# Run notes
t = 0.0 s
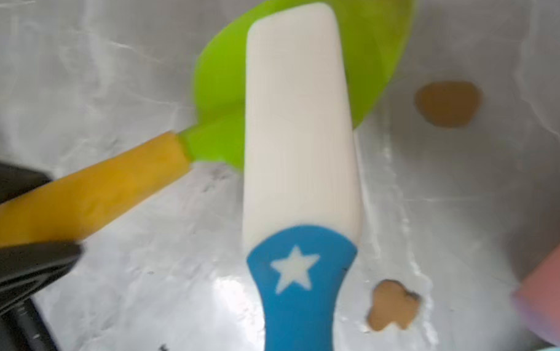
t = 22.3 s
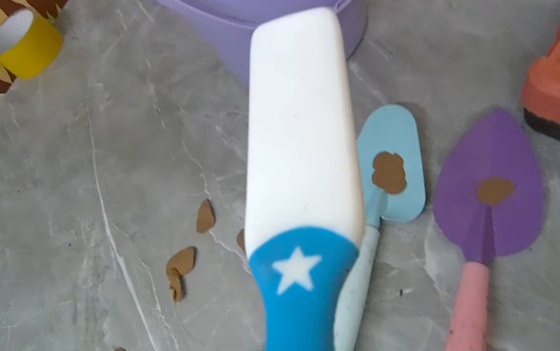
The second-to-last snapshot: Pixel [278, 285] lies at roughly 10 cm from the camera.
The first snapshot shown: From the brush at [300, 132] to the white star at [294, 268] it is 4 cm.
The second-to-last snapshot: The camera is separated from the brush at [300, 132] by 12 cm.
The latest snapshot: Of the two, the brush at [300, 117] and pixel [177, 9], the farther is pixel [177, 9].
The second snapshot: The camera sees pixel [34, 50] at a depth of 61 cm.
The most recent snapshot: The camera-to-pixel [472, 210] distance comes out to 30 cm.
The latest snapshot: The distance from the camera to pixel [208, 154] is 43 cm.
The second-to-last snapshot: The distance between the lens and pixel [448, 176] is 21 cm.
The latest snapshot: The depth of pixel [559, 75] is 27 cm.
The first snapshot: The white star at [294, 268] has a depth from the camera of 10 cm.
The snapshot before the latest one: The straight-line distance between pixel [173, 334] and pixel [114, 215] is 13 cm.
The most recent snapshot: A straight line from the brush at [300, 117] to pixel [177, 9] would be 21 cm long.
